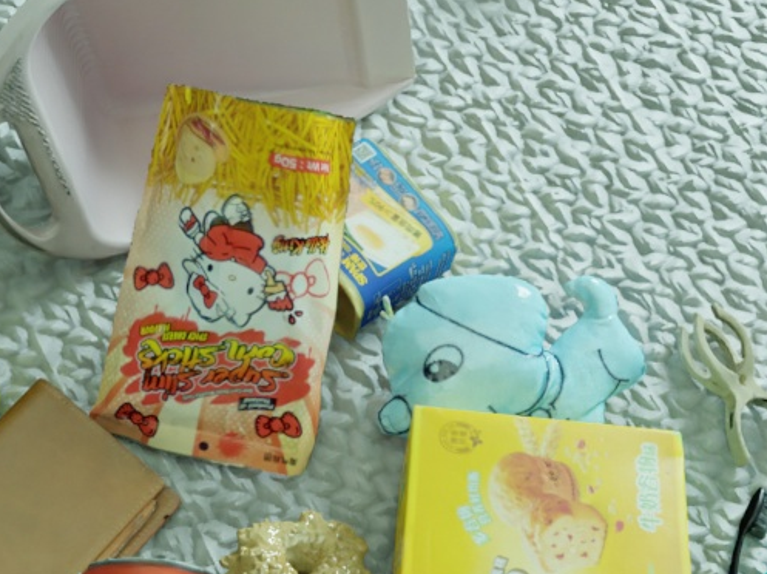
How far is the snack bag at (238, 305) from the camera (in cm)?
79.9
